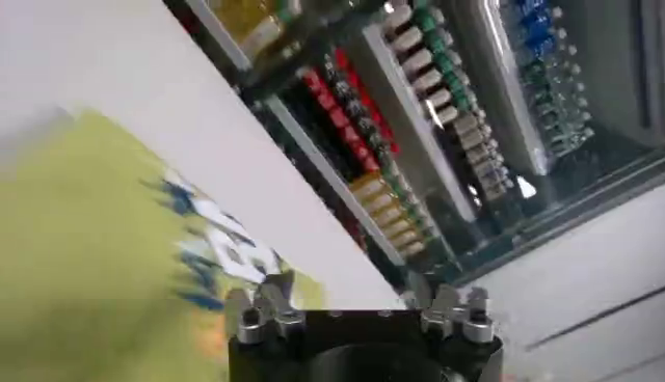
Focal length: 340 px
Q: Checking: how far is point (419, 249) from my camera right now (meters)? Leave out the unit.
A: 1.471
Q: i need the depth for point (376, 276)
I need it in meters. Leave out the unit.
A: 0.723
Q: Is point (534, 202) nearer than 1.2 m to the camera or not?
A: no
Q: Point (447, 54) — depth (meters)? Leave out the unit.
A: 1.104
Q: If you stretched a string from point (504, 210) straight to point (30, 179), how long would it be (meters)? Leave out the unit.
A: 1.539
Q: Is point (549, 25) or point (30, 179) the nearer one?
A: point (30, 179)
